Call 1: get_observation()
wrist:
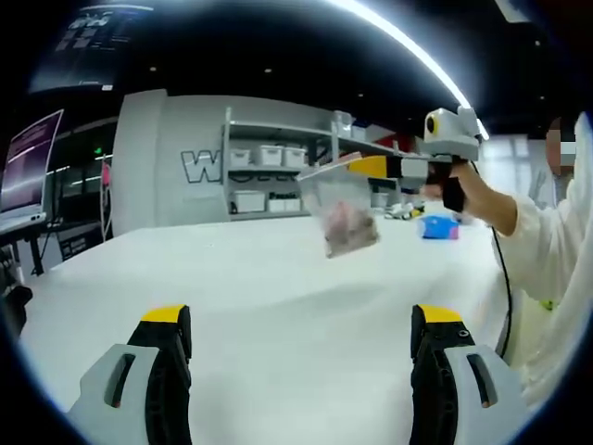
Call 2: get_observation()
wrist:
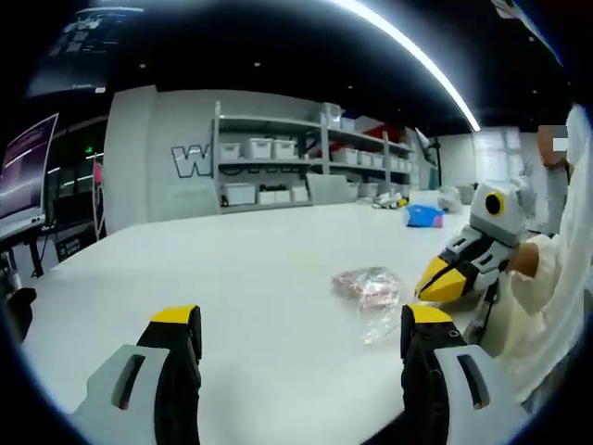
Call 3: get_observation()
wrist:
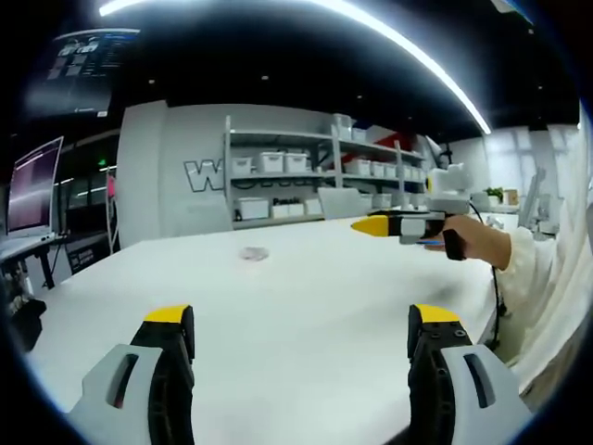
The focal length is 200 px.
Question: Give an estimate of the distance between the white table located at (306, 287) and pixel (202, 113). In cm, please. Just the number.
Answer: 309.1

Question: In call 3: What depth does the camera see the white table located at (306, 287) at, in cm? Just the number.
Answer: 32.8

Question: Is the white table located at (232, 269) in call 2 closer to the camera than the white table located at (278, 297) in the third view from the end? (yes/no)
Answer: No

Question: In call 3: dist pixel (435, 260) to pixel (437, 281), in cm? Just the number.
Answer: 12.1

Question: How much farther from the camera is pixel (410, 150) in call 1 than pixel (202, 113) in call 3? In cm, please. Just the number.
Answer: 213.6

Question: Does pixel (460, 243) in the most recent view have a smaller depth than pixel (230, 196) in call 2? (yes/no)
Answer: Yes

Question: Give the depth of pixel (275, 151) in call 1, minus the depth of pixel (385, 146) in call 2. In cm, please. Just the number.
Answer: -125.3

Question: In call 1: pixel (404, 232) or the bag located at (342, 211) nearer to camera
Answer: bag located at (342, 211)

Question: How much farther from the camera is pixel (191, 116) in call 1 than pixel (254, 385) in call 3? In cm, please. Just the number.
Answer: 214.5

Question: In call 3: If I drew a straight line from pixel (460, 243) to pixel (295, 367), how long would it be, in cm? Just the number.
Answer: 27.3

